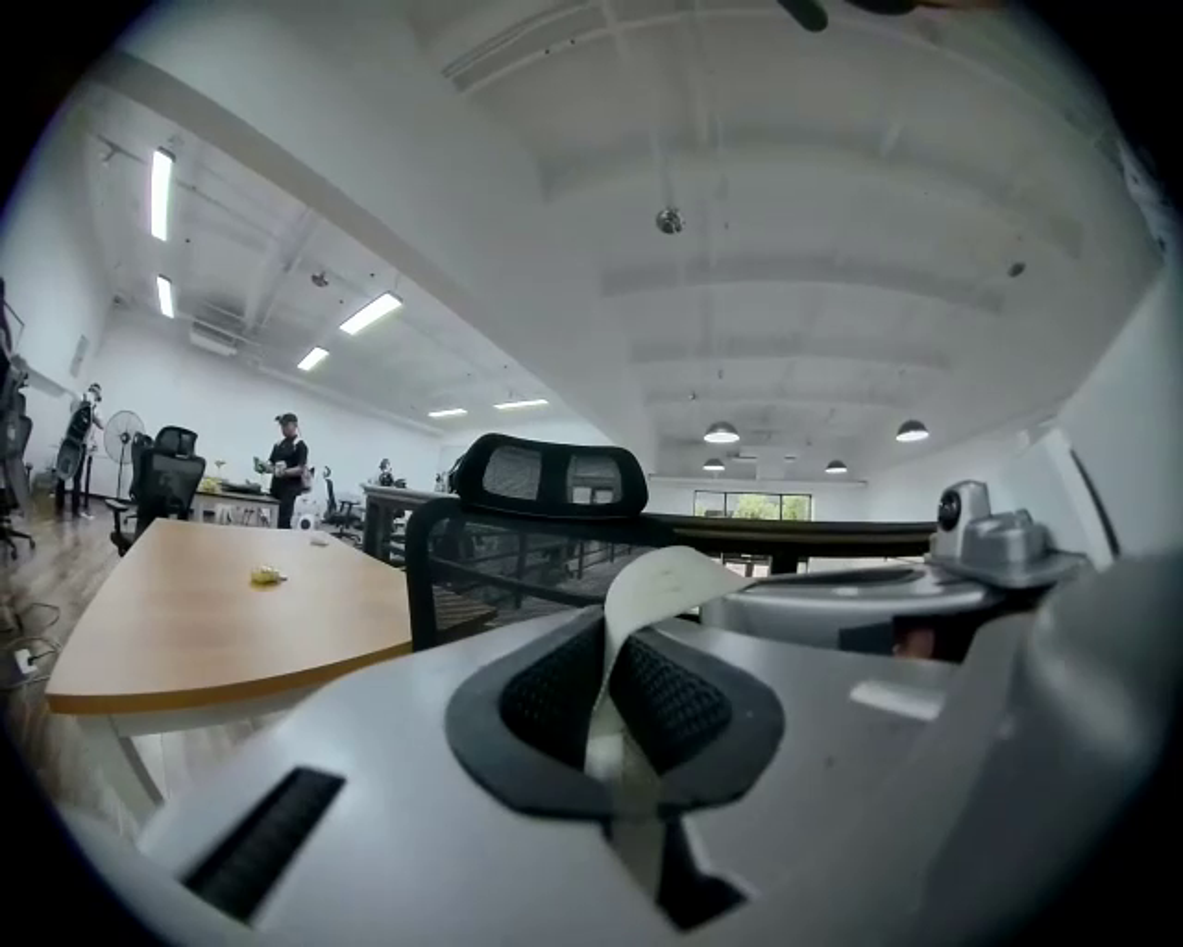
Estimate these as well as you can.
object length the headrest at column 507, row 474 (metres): 0.35
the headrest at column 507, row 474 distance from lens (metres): 0.53
